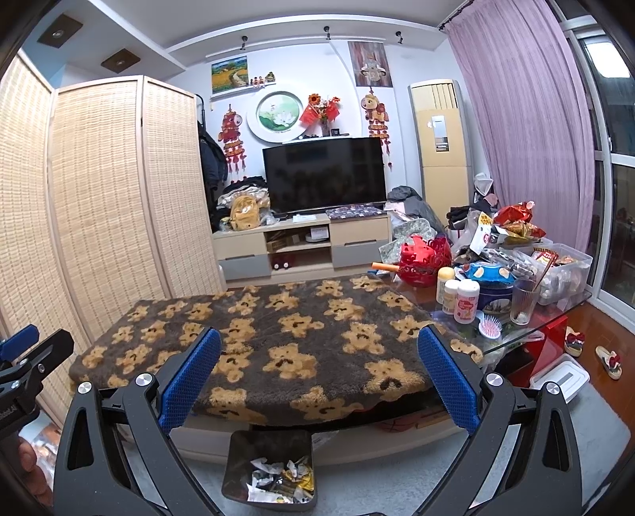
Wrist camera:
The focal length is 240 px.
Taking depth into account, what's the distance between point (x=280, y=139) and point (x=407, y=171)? about 1.30 m
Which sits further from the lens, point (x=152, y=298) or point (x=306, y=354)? point (x=152, y=298)
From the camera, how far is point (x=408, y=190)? about 2.08 m
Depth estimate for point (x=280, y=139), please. about 2.12 m
